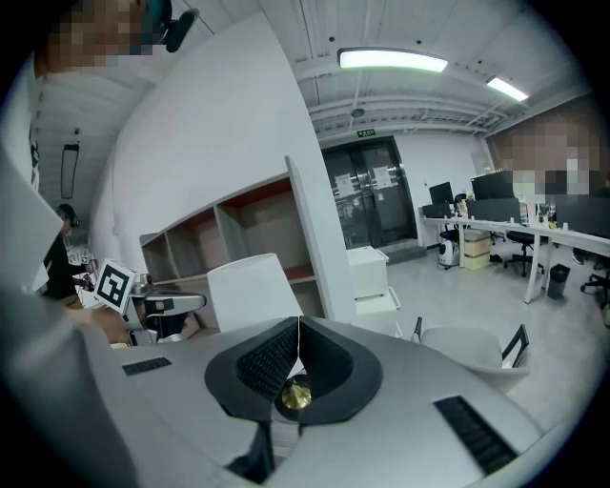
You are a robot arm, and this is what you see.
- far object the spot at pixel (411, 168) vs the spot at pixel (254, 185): spot at pixel (411, 168)
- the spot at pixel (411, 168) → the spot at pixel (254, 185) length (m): 3.6
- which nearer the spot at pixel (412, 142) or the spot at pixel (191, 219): spot at pixel (191, 219)
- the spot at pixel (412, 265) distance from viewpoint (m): 2.2
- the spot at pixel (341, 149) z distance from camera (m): 2.8
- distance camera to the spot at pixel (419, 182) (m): 2.5
